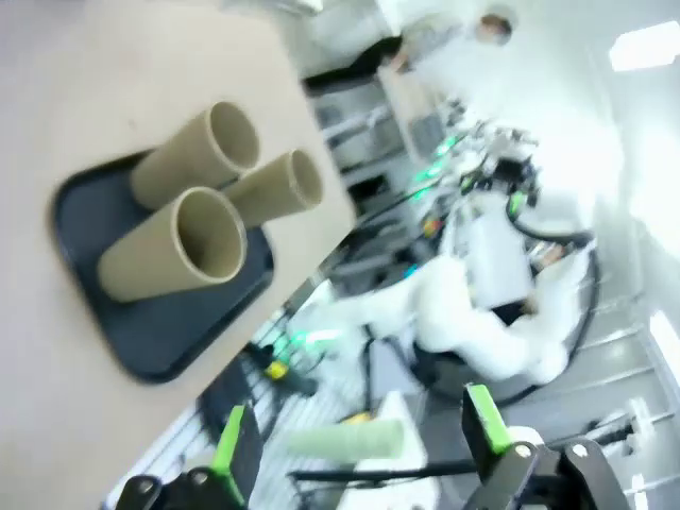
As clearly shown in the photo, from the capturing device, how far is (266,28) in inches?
32.65

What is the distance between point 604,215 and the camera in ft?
12.410

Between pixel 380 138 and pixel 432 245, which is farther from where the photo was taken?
pixel 380 138

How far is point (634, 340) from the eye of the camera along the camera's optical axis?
3.041 meters

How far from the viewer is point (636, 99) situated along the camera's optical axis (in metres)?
2.098

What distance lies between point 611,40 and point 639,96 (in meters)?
0.491

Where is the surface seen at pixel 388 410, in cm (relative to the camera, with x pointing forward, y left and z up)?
(114.1, -15.4, -46.4)

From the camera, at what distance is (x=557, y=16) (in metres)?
2.926

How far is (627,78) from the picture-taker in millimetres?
2106

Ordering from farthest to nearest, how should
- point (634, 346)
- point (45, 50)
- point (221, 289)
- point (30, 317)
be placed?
point (634, 346)
point (221, 289)
point (45, 50)
point (30, 317)

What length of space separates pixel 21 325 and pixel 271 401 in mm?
591

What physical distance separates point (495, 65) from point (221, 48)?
445.0 cm

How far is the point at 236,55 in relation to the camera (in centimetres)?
69.3

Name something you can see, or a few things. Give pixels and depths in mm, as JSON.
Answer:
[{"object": "cups", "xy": [198, 244], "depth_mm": 387}]

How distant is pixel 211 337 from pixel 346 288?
7.894 feet

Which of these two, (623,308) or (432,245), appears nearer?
(432,245)

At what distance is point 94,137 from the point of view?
15.35 inches

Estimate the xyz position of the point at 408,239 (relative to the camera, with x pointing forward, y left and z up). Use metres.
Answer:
(2.555, -0.465, 0.144)
